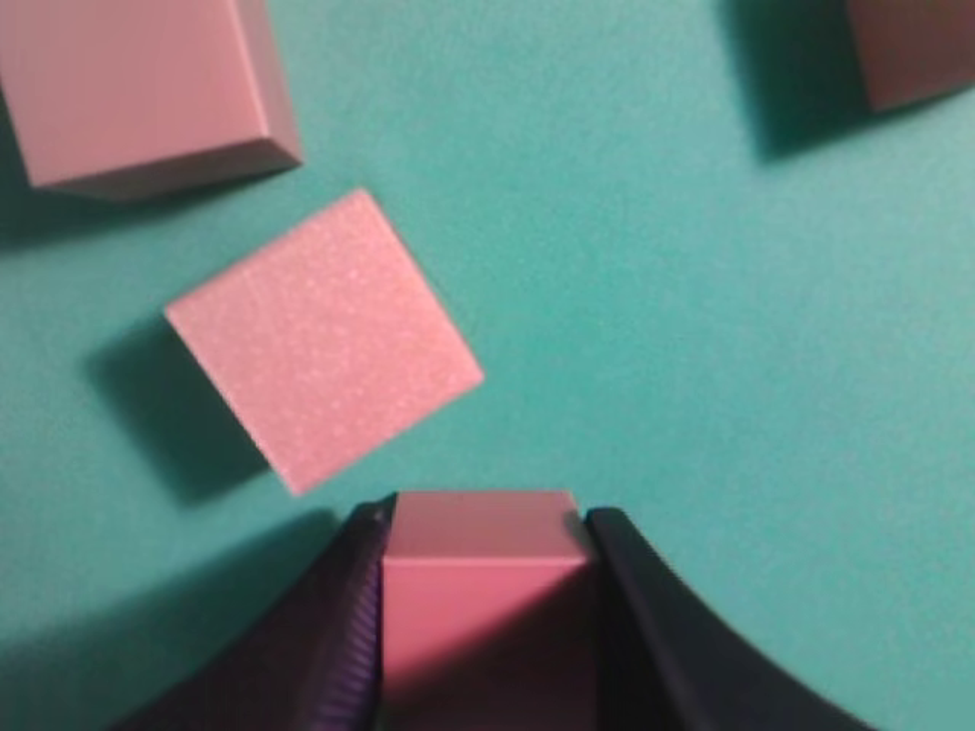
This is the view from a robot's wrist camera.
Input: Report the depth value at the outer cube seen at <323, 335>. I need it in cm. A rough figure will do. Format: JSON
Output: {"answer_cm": 10}
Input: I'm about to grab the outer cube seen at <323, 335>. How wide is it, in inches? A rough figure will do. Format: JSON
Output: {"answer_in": 1}
